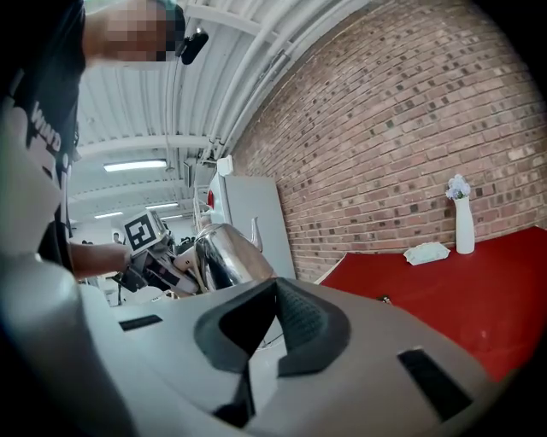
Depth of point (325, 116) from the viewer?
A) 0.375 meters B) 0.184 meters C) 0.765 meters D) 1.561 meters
C) 0.765 meters
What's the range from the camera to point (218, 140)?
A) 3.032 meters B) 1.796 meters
B) 1.796 meters
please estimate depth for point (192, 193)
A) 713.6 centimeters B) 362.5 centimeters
B) 362.5 centimeters
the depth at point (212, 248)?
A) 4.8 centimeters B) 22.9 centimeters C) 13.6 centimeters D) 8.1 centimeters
B) 22.9 centimeters
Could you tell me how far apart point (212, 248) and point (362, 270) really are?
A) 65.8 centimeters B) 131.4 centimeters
A) 65.8 centimeters
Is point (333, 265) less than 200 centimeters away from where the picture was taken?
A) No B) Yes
B) Yes
